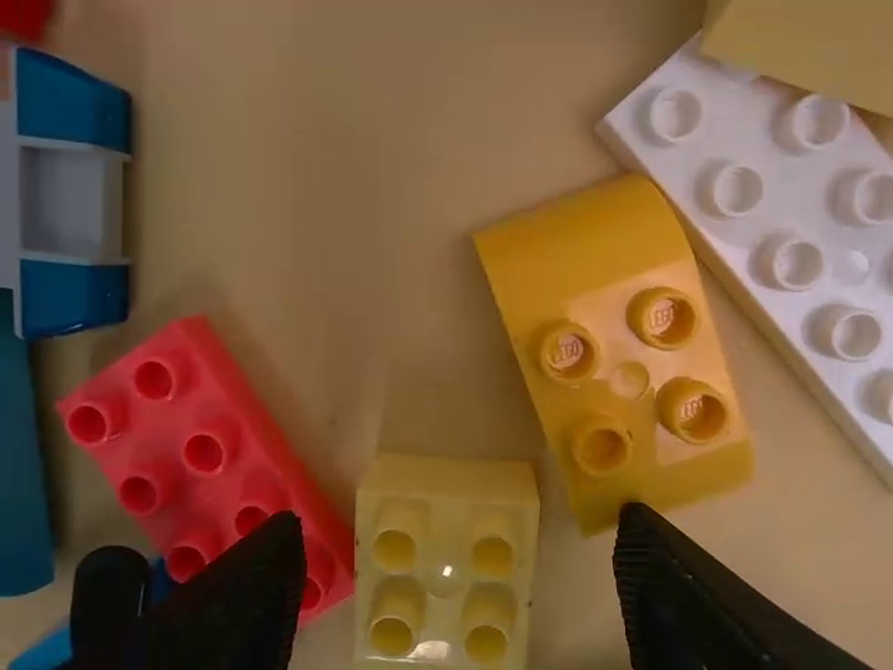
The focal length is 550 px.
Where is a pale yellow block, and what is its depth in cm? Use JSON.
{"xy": [445, 559], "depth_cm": 9.6}
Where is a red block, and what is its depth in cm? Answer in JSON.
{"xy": [209, 447], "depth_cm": 10.6}
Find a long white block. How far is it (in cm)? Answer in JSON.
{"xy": [782, 224], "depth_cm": 9.6}
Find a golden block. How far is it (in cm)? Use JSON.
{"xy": [614, 349], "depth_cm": 9.2}
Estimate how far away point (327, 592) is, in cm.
10.8
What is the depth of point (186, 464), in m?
0.103
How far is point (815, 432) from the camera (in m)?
0.110
